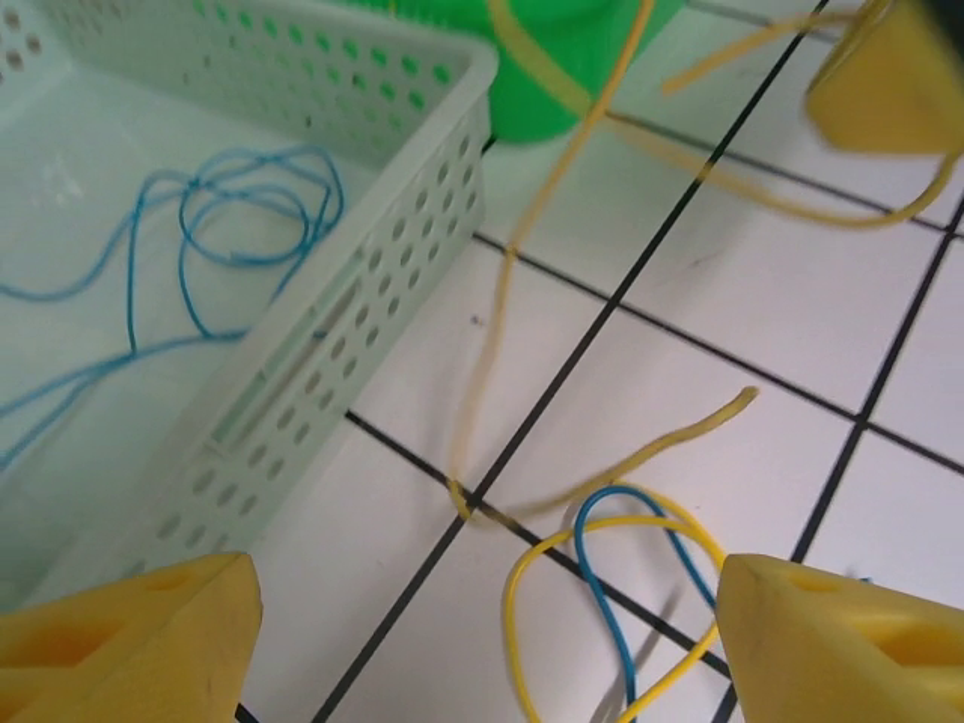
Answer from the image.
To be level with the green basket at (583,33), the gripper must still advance 19.2 centimeters.
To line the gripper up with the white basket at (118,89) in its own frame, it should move 22.2 centimeters to the left and 6.3 centimeters up.
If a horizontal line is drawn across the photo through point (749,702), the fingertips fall above it.
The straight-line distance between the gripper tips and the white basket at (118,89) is 39.8 centimeters.
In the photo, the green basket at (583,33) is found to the right of the gripper.
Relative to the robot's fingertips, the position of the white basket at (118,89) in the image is higher.
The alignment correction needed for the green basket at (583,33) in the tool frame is 3.8 centimeters to the right and 8.5 centimeters up.
